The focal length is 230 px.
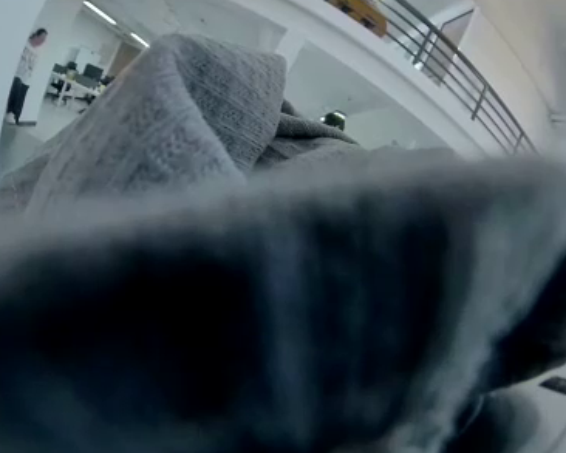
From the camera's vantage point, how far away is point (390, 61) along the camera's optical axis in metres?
2.070

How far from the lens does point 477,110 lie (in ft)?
8.316

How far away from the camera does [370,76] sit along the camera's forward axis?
2201 mm

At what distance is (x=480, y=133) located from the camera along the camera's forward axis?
98.30 inches

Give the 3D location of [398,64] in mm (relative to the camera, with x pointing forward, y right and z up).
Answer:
(2086, 1302, 1827)

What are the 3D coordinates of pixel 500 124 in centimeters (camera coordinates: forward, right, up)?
(266.9, 352.1, 157.5)

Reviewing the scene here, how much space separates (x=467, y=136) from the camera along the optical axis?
2.526 m

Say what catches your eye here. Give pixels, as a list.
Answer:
- grey garment (266, 345)

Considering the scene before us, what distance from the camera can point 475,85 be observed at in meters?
2.428

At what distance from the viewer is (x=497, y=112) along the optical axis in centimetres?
256.6

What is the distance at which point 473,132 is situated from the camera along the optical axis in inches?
97.55
